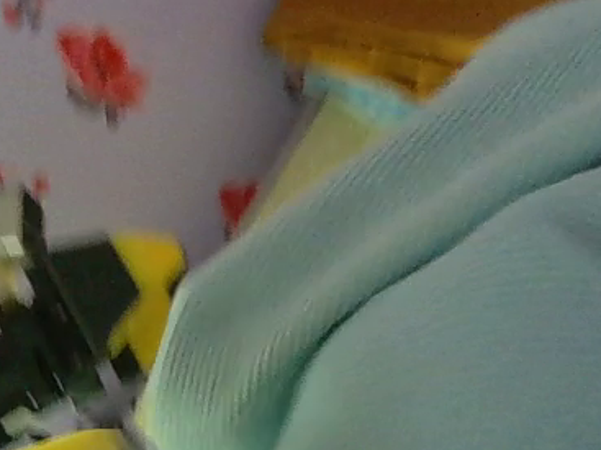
Input: Distance from camera to point (410, 9) minus distance to point (2, 434): what is it?
Output: by 11.9 inches
Input: Can you tell if point (9, 7) is more than 30 inches away from the camera? Reply YES or NO.
Output: NO
Input: How far does the camera sit from point (552, 0)?
Output: Around 20.9 inches.
Input: I'd like the distance from the camera to point (33, 38).
Output: That's 24.6 inches.
